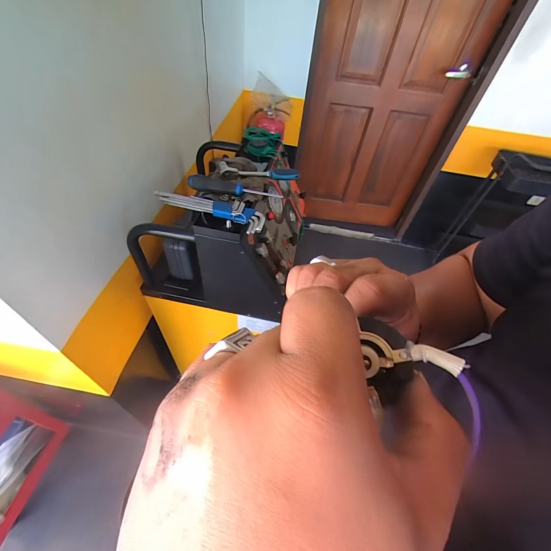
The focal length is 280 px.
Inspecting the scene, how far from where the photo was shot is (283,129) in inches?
56.14

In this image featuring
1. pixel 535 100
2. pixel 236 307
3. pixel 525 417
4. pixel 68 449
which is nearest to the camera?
pixel 525 417

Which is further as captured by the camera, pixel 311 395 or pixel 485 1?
pixel 485 1

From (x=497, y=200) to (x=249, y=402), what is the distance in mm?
1994

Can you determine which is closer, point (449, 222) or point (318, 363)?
point (318, 363)

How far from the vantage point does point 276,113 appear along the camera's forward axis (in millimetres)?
1372

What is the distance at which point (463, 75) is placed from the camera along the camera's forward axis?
1354 millimetres

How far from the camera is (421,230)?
1970 millimetres

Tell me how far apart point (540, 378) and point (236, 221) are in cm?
45.4

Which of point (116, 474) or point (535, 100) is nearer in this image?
point (116, 474)

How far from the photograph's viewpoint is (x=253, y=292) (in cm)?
62.6

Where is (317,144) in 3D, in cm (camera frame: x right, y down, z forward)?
(24.3, -75.8, 160.9)

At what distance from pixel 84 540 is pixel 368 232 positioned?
208.7 centimetres

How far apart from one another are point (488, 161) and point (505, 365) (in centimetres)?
176.5

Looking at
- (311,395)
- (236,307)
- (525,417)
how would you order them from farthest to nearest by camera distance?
(236,307)
(525,417)
(311,395)

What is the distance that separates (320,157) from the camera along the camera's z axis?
5.571ft

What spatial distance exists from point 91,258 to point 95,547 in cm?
100.1

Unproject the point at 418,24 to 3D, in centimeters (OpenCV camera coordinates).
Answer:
(72.4, -127.6, 141.2)

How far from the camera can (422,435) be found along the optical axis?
0.312 ft

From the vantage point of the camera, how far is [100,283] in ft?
2.77

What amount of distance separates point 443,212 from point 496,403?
1.99 metres

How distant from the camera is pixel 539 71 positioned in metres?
1.25

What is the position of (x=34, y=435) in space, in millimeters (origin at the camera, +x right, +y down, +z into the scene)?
(-827, 551, 956)
